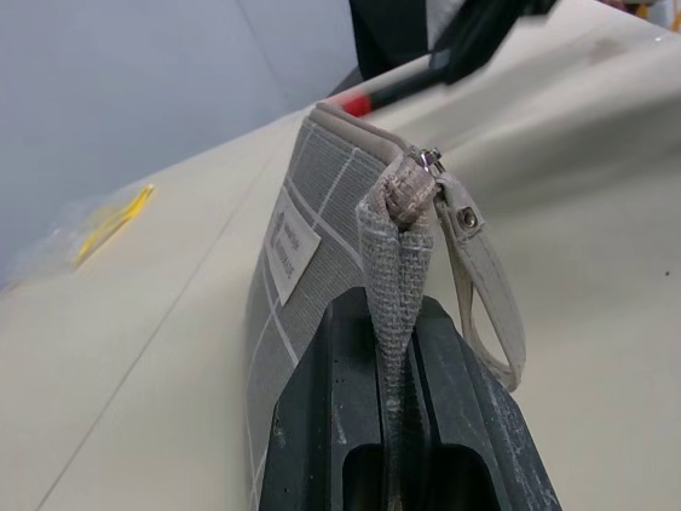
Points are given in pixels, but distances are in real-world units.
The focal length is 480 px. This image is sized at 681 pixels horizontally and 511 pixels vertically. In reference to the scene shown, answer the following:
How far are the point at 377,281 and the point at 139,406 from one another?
26.0cm

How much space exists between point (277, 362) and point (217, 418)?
8.3cm

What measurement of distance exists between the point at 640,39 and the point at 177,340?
0.442m

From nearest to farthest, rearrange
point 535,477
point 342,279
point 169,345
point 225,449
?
point 535,477 < point 342,279 < point 225,449 < point 169,345

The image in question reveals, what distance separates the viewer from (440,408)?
62mm

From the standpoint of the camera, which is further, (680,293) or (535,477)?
(680,293)

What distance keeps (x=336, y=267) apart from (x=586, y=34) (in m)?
0.460

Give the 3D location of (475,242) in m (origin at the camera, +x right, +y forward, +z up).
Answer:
(0.029, 0.105, 0.003)

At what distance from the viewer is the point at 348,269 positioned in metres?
0.137

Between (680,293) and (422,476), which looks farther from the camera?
(680,293)

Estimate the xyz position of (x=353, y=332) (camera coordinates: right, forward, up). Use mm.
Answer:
(2, 72, -11)

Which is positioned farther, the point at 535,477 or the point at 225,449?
the point at 225,449

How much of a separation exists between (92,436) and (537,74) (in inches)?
17.70

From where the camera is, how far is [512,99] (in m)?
0.408

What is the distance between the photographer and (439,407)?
6.2 cm

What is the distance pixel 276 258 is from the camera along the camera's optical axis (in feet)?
0.634

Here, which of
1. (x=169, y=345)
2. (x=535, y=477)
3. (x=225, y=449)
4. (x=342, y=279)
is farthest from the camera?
(x=169, y=345)

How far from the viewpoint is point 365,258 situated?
0.239ft

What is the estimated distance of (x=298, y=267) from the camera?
0.564 ft

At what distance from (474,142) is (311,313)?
0.844 feet

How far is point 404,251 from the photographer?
0.072 m

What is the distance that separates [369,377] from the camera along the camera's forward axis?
0.214 feet

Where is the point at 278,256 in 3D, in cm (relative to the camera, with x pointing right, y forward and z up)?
(-2.4, 19.0, 0.0)
